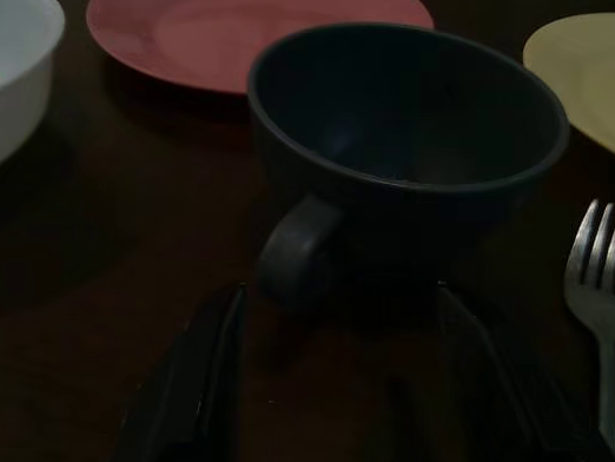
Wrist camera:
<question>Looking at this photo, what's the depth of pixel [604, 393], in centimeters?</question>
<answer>roughly 15.6 centimeters</answer>
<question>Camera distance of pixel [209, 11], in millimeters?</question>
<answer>roughly 330 millimeters</answer>
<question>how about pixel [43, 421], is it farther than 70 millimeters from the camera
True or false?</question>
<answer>true</answer>
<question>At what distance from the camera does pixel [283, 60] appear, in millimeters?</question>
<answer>roughly 177 millimeters</answer>
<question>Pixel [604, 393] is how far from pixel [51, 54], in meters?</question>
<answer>roughly 0.229 meters</answer>
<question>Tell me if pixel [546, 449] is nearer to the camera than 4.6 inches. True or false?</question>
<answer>true</answer>
